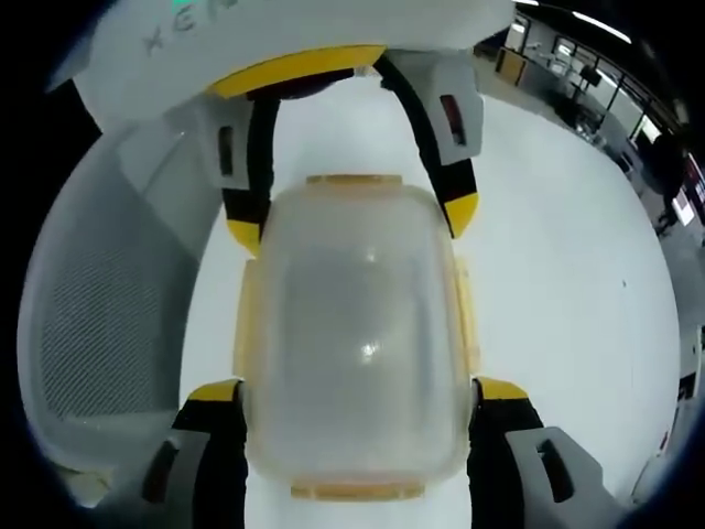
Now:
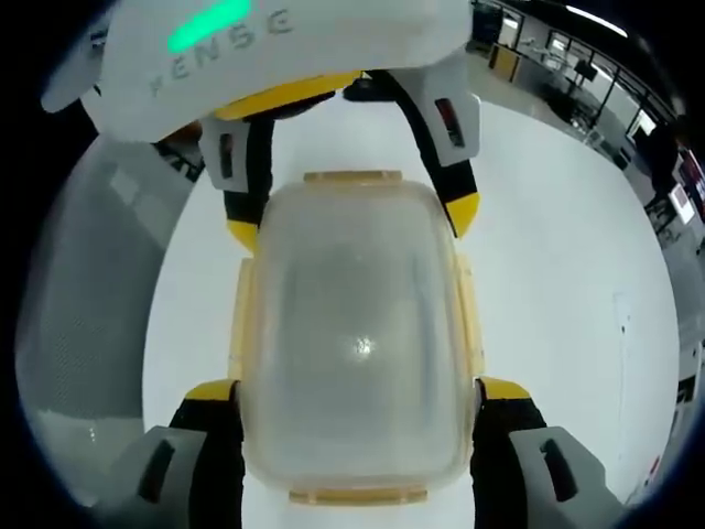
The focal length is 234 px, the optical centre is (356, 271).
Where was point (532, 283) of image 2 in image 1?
[546, 231]
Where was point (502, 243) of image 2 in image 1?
[521, 200]
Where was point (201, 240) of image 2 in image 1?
hidden
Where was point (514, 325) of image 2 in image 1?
[538, 257]
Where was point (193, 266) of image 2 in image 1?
hidden
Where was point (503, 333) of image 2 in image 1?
[531, 261]
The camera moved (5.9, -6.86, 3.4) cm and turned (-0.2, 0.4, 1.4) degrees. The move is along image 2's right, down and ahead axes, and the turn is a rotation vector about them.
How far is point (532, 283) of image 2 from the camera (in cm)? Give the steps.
Same point in image 1: (546, 231)
Lens distortion: too large to triangulate
Depth ≈ 18.4 cm
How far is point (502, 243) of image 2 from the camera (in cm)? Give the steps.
Same point in image 1: (521, 200)
Lens distortion: too large to triangulate
Depth ≈ 20.2 cm
